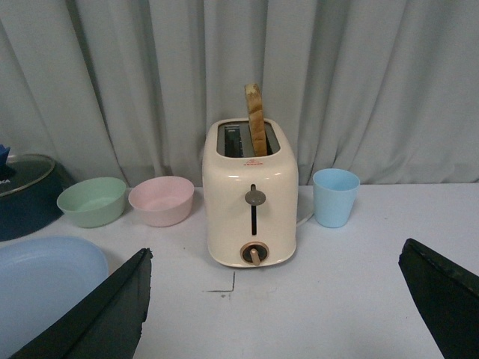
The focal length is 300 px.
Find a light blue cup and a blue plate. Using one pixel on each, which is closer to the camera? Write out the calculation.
Light blue cup: at (345, 182), depth ≈ 51.4 cm
Blue plate: at (49, 273), depth ≈ 42.8 cm
Depths: 42.8 < 51.4
Answer: blue plate
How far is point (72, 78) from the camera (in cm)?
49.7
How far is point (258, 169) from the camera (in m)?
0.365
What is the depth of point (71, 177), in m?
0.615
